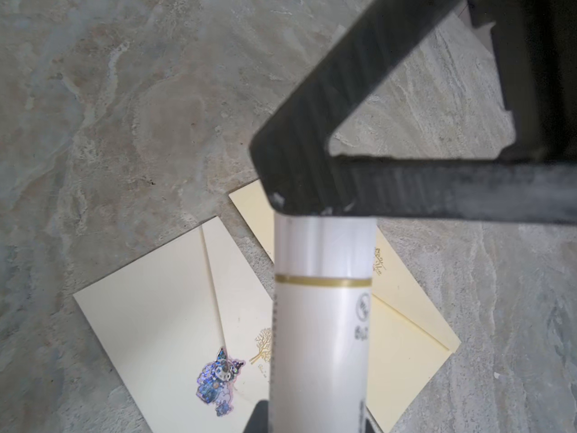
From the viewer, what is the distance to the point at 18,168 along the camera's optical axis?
0.761 feet

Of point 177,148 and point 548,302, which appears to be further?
point 548,302

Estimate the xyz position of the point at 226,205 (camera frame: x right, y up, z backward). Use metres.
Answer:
(-0.052, 0.007, -0.263)

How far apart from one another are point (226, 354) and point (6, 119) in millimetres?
230

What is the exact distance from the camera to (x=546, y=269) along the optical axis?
34.3 centimetres

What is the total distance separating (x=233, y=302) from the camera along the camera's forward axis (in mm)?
232

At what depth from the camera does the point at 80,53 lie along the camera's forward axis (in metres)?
0.281

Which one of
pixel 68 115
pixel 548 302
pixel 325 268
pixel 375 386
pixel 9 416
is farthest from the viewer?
pixel 548 302

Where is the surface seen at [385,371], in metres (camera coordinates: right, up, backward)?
(0.083, -0.123, -0.244)

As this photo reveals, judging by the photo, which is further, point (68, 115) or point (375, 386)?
point (68, 115)

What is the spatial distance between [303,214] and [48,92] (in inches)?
11.41

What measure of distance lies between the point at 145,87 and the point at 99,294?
0.567ft

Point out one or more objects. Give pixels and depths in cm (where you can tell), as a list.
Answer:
- little purple sticker [218,383]: 20.9 cm
- white tube [320,333]

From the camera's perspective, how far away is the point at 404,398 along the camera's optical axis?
0.239 meters

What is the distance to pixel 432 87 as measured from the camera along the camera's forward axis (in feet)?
1.333

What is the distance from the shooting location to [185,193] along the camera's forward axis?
0.844 ft

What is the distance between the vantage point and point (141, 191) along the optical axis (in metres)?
0.248

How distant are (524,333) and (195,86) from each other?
0.406 metres
